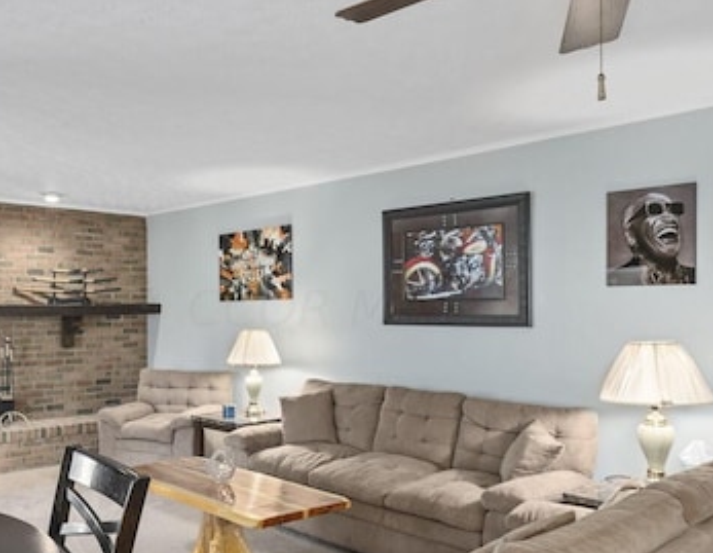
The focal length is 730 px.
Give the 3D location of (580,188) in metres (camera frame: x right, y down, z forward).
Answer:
(1.24, -0.49, 4.18)

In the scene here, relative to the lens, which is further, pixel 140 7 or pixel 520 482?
pixel 520 482

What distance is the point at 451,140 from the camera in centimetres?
445

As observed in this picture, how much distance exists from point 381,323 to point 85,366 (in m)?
3.33

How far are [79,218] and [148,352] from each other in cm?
153

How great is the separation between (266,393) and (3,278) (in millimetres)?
2578

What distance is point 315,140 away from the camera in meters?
4.37

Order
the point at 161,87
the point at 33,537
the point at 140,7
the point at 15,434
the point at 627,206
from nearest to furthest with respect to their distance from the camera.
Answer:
1. the point at 33,537
2. the point at 140,7
3. the point at 161,87
4. the point at 627,206
5. the point at 15,434

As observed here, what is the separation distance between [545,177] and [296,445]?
232 cm

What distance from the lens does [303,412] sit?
494 centimetres

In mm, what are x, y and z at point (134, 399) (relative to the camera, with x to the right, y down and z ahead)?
(-2258, 1255, 7258)

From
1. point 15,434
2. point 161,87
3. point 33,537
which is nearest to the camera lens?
point 33,537

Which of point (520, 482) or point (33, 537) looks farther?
point (520, 482)

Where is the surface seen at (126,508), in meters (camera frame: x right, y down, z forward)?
(-0.51, 0.51, 1.56)

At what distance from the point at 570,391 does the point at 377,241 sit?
1752mm

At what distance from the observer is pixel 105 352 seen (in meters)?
7.09

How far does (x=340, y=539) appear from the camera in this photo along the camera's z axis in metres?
4.07

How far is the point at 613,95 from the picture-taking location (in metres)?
3.56

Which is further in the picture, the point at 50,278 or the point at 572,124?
the point at 50,278

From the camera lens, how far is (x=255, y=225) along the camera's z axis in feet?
20.5

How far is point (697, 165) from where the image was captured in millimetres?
3744

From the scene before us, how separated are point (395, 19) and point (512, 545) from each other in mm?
1783

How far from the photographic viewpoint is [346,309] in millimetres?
5459
